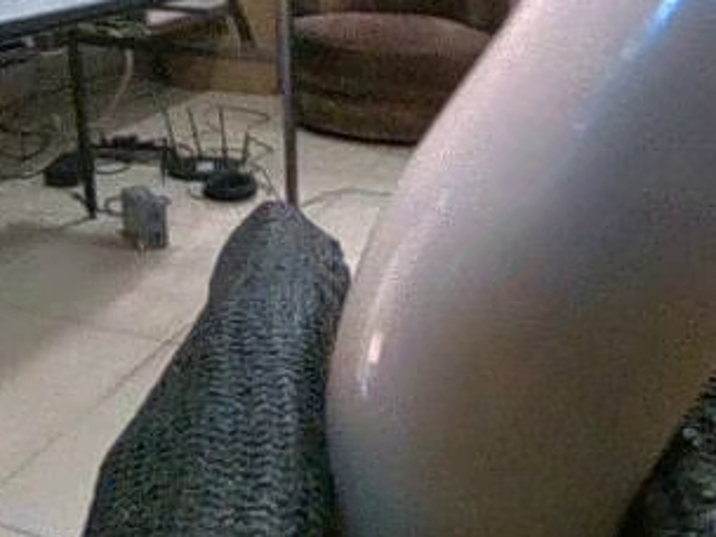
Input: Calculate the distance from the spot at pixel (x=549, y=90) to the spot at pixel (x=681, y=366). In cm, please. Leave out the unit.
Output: 1.9
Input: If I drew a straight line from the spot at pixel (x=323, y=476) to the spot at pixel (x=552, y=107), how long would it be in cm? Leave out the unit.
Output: 2.8
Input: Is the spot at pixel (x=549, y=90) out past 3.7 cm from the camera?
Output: yes
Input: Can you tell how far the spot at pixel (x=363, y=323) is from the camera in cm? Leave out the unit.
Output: 6.5
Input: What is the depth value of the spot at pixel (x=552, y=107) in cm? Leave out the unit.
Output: 6.0
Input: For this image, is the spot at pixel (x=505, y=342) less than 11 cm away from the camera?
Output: yes
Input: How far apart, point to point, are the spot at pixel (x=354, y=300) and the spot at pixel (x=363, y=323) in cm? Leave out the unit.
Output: 0.3
